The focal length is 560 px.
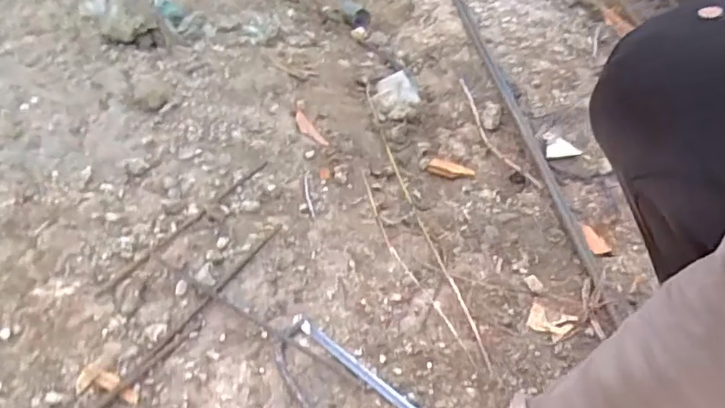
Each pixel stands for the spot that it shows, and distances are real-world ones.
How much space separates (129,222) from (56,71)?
1.341ft

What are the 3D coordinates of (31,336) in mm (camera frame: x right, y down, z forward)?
(-369, 147, 614)

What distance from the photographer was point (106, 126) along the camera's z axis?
35.39 inches

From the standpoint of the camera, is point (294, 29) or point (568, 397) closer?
point (568, 397)

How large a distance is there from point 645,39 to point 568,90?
67.5 cm

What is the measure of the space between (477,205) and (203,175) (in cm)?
41.0

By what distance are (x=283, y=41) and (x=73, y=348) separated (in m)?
0.769

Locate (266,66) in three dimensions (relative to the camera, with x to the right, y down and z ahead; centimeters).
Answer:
(-17.8, -25.3, 103.4)

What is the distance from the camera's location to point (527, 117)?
97.6 cm

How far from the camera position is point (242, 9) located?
1.310 m

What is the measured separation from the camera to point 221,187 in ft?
2.683

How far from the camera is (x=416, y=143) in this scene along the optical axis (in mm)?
928

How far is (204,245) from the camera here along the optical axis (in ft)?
2.450

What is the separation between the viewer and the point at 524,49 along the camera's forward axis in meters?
1.114

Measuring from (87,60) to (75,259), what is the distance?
465mm

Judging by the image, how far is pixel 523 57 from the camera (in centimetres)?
109.0

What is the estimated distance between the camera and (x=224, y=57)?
1.042m

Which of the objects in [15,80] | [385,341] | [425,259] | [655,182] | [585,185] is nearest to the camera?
[655,182]

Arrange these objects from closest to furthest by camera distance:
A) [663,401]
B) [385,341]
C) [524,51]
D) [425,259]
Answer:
[663,401] → [385,341] → [425,259] → [524,51]

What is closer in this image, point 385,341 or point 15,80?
point 385,341

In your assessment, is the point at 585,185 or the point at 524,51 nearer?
the point at 585,185

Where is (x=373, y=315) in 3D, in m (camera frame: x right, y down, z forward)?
(0.013, 0.134, 0.676)

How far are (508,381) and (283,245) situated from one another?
1.064 ft
